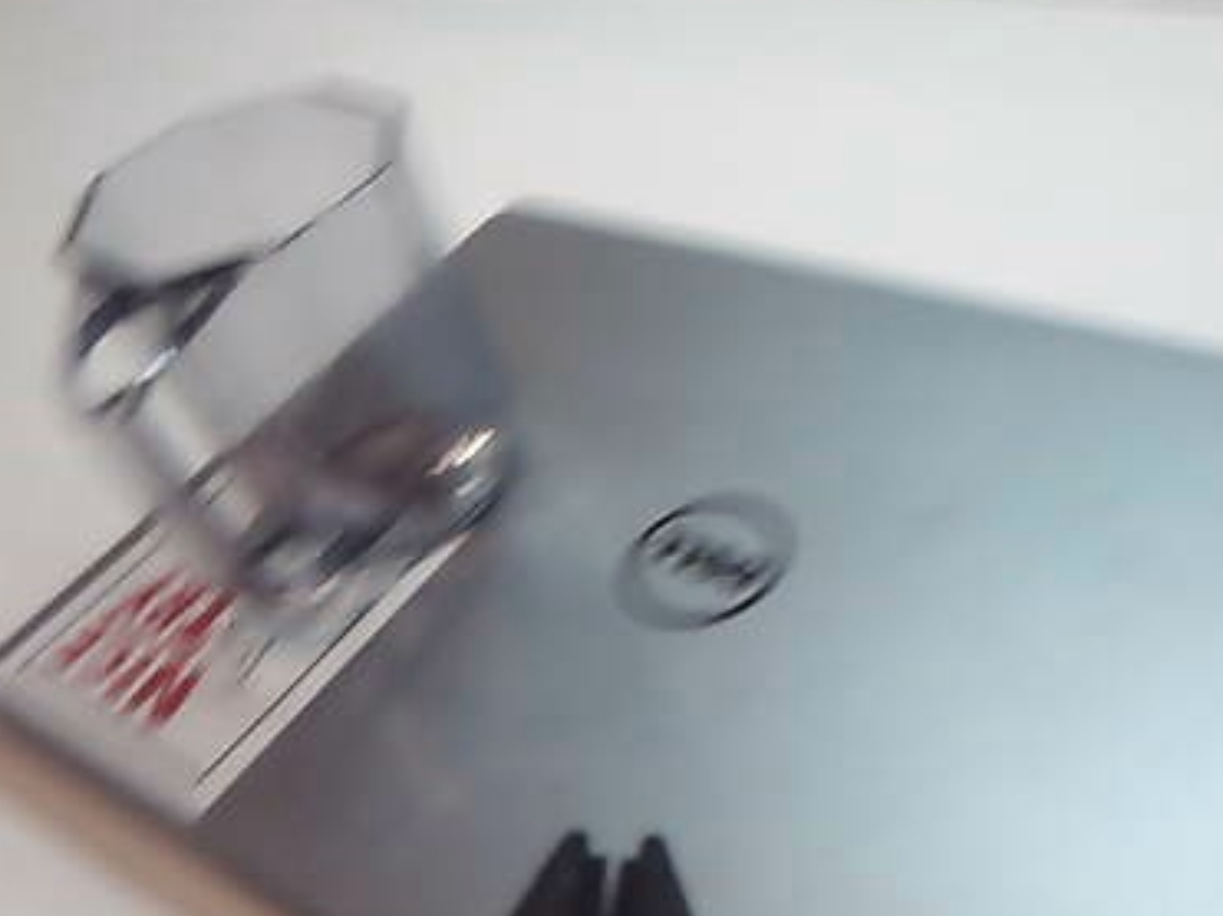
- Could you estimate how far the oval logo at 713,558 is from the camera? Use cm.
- About 36.4 cm.
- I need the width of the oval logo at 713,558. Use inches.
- Close to 1.8 in.
